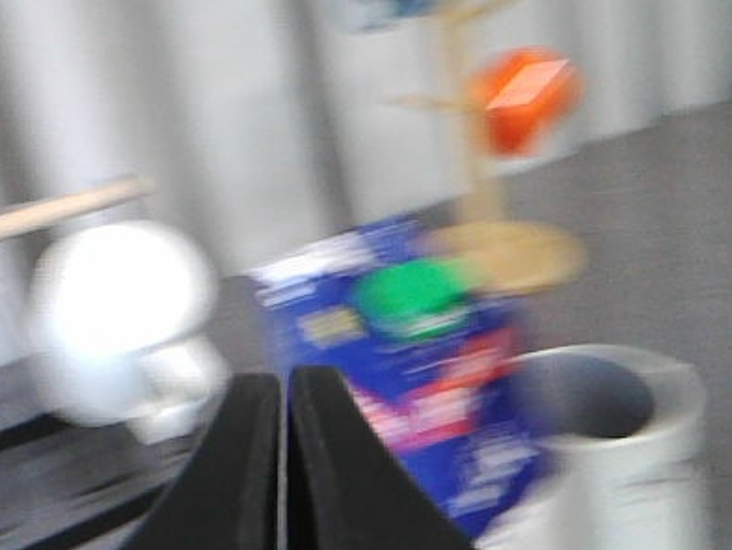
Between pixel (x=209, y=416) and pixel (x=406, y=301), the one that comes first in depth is pixel (x=406, y=301).
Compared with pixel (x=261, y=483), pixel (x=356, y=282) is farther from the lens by 23.0 cm.
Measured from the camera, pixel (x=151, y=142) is 73.3 cm away.
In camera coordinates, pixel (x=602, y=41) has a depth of 96.2 cm.
